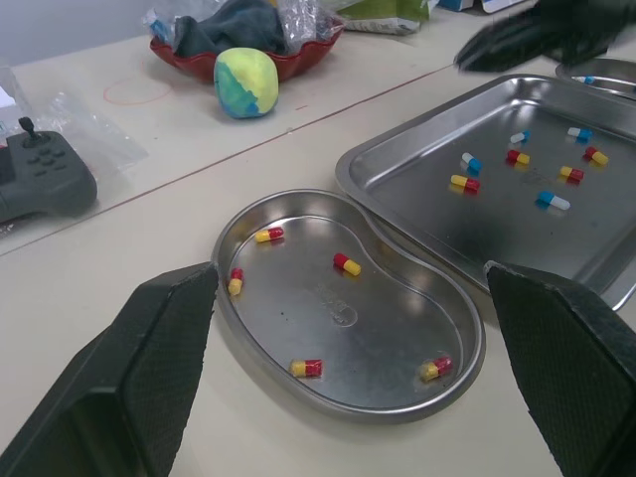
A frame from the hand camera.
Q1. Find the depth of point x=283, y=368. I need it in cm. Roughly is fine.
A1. 21

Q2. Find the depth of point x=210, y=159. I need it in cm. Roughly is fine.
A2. 35

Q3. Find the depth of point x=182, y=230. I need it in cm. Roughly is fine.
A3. 29

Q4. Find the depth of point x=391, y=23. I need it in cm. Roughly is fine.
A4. 56

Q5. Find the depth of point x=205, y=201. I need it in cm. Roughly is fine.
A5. 31

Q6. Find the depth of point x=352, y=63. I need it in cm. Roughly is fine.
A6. 52

